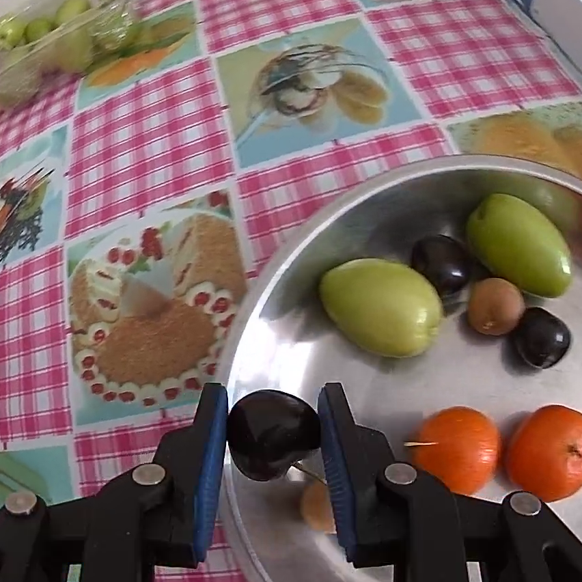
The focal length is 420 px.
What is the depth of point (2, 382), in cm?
22.9
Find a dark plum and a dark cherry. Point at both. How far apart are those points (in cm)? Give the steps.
Dark plum: at (446, 264), depth ≈ 16.7 cm
Dark cherry: at (271, 427), depth ≈ 11.0 cm
Offset across the image ≈ 8.9 cm
Depth offset = 16.7 - 11.0 = 5.7 cm
Straight-line distance = √(offset across the image² + depth offset²) = √(8.9² + 5.7²) = 10.6 cm
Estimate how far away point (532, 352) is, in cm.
14.8
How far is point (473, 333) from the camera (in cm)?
17.4
